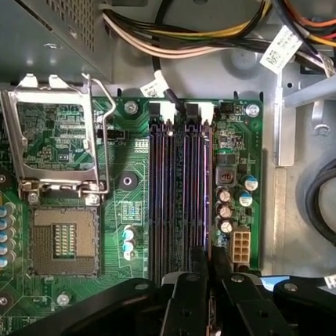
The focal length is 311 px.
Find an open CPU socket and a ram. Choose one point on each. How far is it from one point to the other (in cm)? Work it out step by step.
Open CPU socket: pixel (60, 239), depth ≈ 18.4 cm
Ram: pixel (207, 203), depth ≈ 17.3 cm
Difference across the image ≈ 9.0 cm
Depth difference = 18.4 - 17.3 = 1.1 cm
Distance = √(difference across the image² + depth difference²) = √(9.0² + 1.1²) = 9.1 cm
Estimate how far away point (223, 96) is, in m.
0.193
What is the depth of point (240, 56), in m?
0.193
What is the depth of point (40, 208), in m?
0.182
